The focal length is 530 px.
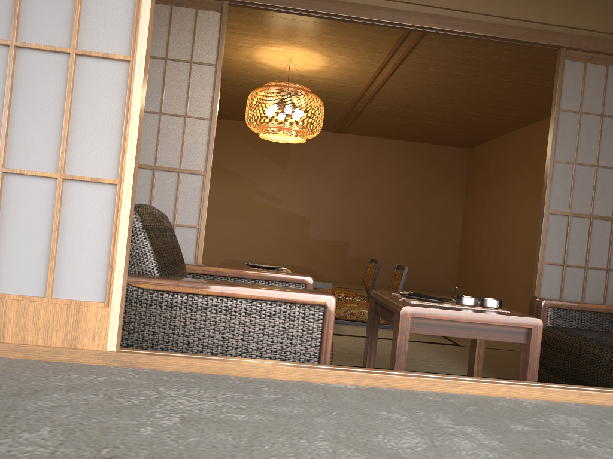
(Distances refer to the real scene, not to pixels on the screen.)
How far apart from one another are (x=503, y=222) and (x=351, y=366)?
5.27 meters

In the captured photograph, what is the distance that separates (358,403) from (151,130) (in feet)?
7.58

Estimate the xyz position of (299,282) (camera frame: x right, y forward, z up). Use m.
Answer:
(-0.04, 2.51, -0.20)

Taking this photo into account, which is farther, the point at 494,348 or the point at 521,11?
the point at 494,348

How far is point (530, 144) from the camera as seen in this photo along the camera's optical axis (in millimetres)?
6999

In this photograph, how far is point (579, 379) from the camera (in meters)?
2.21

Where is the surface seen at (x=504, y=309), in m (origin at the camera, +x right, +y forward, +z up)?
(0.80, 2.14, -0.28)

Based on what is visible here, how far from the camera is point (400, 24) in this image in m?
2.94

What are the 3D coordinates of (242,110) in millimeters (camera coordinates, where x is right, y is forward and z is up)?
(-970, 7998, 1950)

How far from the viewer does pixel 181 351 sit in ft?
5.66

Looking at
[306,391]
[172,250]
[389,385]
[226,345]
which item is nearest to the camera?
[306,391]

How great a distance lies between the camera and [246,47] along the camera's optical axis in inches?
205

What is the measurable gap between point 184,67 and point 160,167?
68 centimetres

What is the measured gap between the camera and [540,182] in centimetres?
664

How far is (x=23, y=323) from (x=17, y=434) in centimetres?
47

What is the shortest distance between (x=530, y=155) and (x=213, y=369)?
6679 millimetres

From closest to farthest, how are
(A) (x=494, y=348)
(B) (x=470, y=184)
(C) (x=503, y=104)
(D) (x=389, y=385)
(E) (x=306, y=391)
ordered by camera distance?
1. (E) (x=306, y=391)
2. (D) (x=389, y=385)
3. (A) (x=494, y=348)
4. (C) (x=503, y=104)
5. (B) (x=470, y=184)

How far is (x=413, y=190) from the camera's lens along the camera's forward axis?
9022 millimetres

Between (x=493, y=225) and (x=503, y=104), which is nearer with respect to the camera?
(x=503, y=104)

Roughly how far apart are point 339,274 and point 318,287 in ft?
15.3

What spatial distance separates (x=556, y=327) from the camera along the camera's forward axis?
2540 mm

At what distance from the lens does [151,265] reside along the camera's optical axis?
1.84m

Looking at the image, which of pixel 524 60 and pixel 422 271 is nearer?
pixel 524 60
